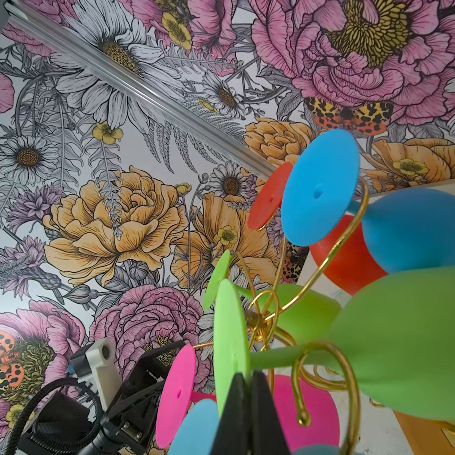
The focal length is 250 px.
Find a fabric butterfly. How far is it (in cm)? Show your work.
Position in the image: (366, 119)
Edges: (314, 114), (388, 119)
Span in the image = √((388 − 314)² + (119 − 114)²) = 74 px
Physical span ≈ 13.7 cm
Depth = focal length × physical span / span in the image = 250 × 13.7 / 74 = 46.3 cm
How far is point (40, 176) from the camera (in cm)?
64.4
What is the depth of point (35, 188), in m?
0.640
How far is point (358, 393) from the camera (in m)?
0.095
